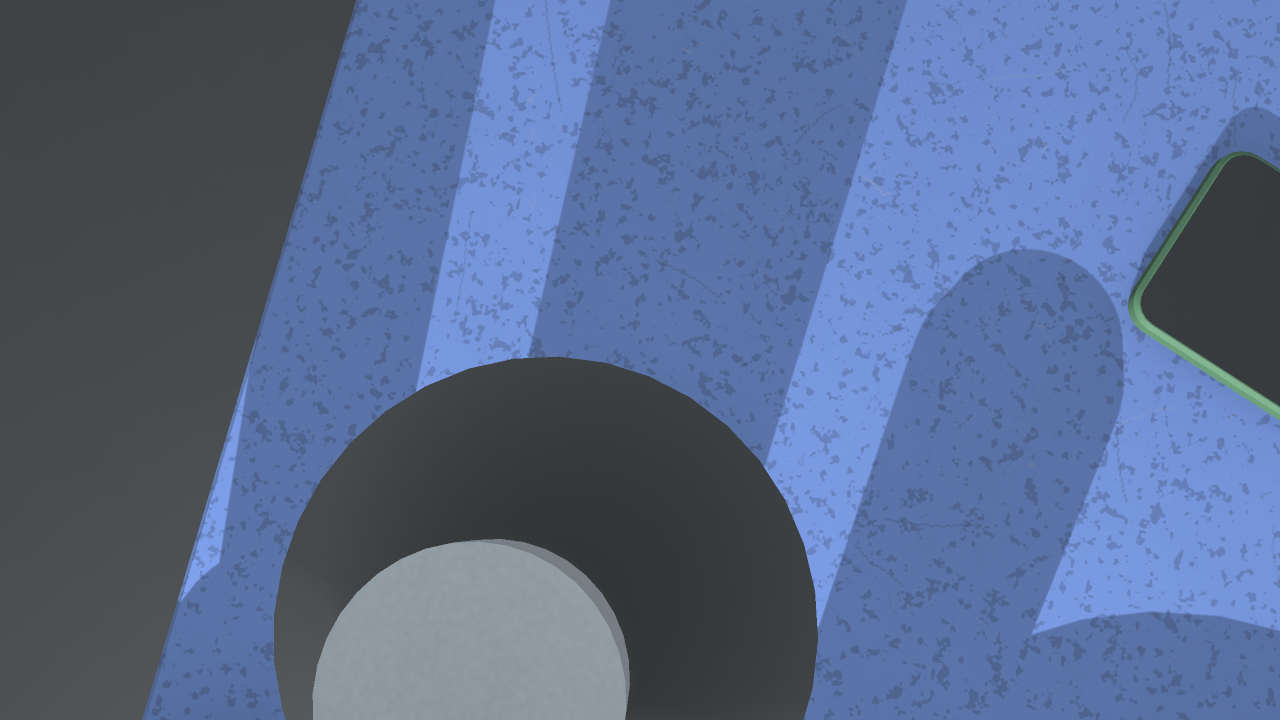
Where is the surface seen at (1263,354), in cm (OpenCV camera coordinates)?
(22.2, -0.2, 41.9)

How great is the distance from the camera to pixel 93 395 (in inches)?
45.34

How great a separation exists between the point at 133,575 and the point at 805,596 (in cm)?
108.5

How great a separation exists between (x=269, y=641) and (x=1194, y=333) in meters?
0.348

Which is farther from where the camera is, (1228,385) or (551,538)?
(1228,385)

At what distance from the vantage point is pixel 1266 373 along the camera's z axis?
1.373ft

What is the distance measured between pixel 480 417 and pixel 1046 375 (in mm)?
306

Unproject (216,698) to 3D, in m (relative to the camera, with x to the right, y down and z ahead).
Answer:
(-0.150, 0.120, 0.416)

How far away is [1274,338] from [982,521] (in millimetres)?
123

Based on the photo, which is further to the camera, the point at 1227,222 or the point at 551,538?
the point at 1227,222

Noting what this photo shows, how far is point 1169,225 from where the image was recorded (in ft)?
1.426

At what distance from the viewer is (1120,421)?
425 millimetres

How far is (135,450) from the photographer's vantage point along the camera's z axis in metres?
1.144

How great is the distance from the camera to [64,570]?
1129mm

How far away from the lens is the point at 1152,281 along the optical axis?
16.67 inches

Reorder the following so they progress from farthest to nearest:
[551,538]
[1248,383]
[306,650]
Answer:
1. [1248,383]
2. [306,650]
3. [551,538]

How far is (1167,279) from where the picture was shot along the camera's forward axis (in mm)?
424
